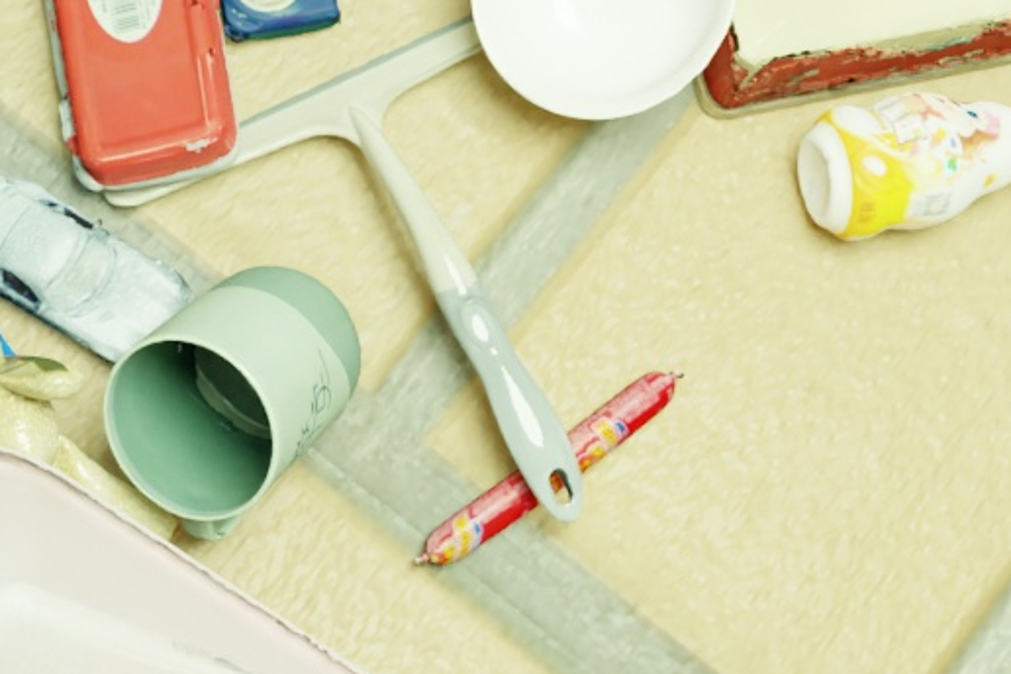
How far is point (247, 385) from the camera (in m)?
0.748
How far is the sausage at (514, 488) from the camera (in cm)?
82.8
